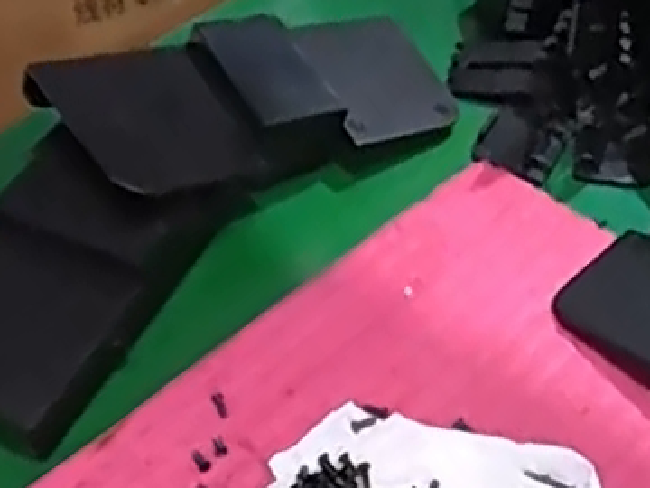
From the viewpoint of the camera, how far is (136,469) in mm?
349

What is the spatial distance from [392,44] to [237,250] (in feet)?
0.387

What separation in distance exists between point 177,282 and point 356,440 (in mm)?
101

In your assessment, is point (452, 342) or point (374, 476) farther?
point (452, 342)

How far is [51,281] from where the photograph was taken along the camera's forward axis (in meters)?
0.385

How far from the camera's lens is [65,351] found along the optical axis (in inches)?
14.76

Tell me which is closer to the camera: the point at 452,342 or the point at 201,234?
the point at 452,342

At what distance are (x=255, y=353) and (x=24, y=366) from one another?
75mm

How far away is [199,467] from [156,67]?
0.532 ft

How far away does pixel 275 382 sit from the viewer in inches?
14.63

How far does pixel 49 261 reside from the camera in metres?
0.388

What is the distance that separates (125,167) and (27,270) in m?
0.050

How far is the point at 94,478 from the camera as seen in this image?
0.346m

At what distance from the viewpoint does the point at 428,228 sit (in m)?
0.425

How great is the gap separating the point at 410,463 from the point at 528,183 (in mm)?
145

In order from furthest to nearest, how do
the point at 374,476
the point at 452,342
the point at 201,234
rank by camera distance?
the point at 201,234
the point at 452,342
the point at 374,476

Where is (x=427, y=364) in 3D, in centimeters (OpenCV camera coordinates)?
(3.4, 4.0, 37.4)

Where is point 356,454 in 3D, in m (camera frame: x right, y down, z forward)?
(0.010, 0.065, 0.348)

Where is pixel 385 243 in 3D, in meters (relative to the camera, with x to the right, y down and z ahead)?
(0.023, 0.000, 0.420)

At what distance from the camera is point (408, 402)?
0.363m

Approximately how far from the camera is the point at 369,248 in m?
0.417

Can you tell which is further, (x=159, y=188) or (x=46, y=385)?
(x=159, y=188)

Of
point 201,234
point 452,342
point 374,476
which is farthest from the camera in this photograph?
point 201,234
